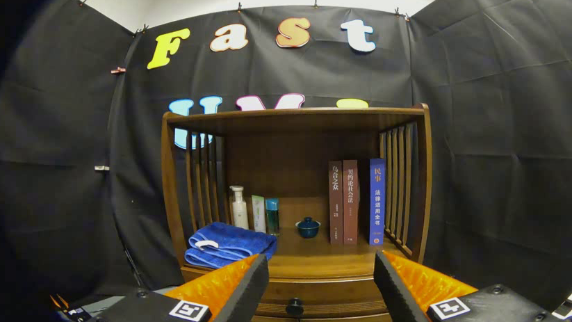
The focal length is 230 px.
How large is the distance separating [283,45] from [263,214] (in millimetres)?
1102

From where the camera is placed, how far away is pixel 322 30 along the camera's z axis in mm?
1202

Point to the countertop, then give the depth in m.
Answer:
(323, 261), 0.480 m

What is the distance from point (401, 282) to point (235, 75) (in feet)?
4.30

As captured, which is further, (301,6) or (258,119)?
(301,6)

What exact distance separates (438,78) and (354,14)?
832 mm

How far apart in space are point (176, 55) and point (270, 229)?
4.305 feet

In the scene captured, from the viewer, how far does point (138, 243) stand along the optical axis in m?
1.13

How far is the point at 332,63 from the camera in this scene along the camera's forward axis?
1164mm

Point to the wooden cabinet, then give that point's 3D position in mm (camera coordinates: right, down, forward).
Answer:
[295, 209], at (30, 187, 749)

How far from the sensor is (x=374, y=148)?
71.2cm

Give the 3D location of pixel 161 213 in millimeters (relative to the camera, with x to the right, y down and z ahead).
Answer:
(-748, 342, 1172)

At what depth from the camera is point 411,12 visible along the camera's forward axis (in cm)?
118.7

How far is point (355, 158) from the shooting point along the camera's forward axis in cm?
72.0

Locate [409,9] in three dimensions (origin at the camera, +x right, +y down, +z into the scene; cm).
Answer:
(89.6, -139.9, 120.6)

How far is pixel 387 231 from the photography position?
0.58m

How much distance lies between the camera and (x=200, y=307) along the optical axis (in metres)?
0.07

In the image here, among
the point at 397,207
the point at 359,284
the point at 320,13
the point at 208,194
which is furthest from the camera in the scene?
the point at 320,13

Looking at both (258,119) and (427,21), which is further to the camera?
(427,21)
